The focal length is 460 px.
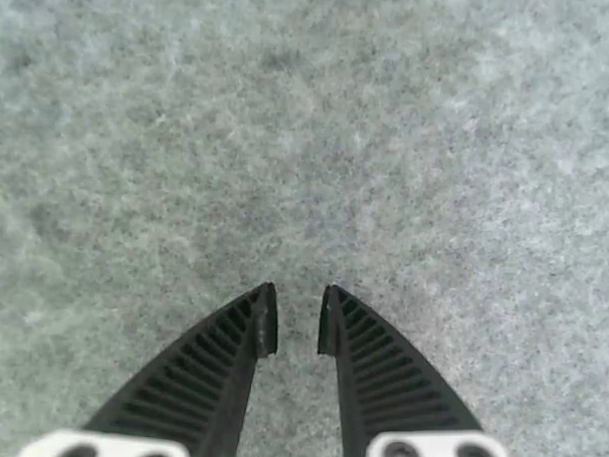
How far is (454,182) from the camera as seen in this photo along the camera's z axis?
0.133 m

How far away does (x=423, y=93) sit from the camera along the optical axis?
0.130 m

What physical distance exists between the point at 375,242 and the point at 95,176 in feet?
0.257

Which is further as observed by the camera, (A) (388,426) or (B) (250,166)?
(B) (250,166)

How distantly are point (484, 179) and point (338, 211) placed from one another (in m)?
0.044

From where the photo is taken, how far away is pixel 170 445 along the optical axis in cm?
7.2

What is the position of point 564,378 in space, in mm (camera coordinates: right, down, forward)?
(79, 46, 142)

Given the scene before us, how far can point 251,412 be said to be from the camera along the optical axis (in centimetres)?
13.1

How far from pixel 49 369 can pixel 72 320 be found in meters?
0.014

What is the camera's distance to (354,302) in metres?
0.117

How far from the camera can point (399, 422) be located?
82 mm

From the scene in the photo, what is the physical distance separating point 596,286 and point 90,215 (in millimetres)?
148

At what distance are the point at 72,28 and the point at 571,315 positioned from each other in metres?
0.162

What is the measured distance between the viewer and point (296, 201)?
0.128 metres

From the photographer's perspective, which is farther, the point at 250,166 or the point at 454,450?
the point at 250,166

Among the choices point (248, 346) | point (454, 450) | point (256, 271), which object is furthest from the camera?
point (256, 271)

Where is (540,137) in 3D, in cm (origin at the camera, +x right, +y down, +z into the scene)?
(6.9, -2.7, 13.5)

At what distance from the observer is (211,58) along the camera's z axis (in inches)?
4.77

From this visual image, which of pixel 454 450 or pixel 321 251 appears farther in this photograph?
pixel 321 251

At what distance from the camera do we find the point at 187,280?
0.411ft

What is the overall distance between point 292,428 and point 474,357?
5.8 centimetres

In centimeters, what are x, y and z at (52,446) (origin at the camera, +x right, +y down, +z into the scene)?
(-3.9, 3.3, 7.0)

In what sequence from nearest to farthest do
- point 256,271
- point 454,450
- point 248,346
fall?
point 454,450, point 248,346, point 256,271
